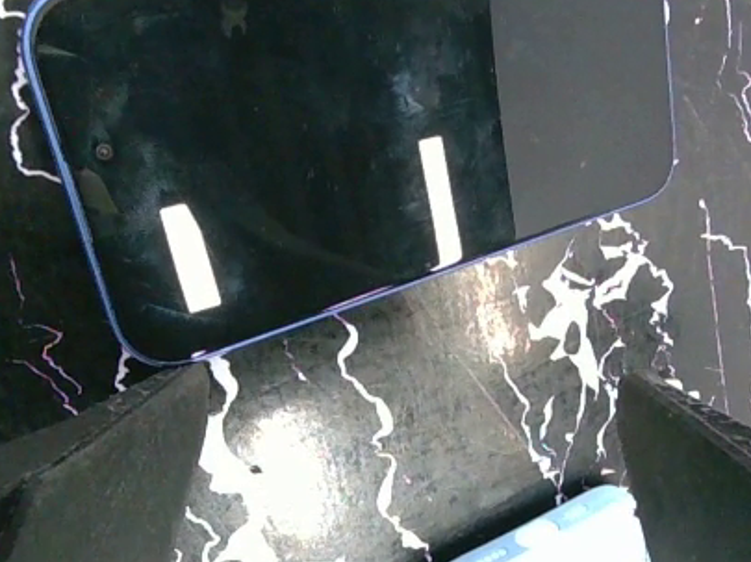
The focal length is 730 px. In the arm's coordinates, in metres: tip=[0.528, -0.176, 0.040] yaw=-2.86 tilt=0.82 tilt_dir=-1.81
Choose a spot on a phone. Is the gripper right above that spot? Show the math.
Phone: at (358, 132)
Going straight down, the gripper lands at: (360, 353)
Error right in the picture ≈ -0.005 m
Error up in the picture ≈ 0.050 m
Picture right, in the arm's axes = (cos(yaw), sin(yaw)) = (cos(-2.86), sin(-2.86)) = (-0.961, -0.278)
Picture up, in the arm's axes = (-sin(yaw), cos(yaw)) = (0.278, -0.961)
Move = error right × picture right + error up × picture up = -0.005 × (-0.961, -0.278) + 0.050 × (0.278, -0.961) = (0.019, -0.047) m
Target = tip + move = (0.528, -0.176) + (0.019, -0.047) = (0.547, -0.223) m
Length of the move = √(0.019² + (-0.047)²) = 0.051 m
Lined up (within 0.02 m)? 0.051 ≥ 0.02, so no
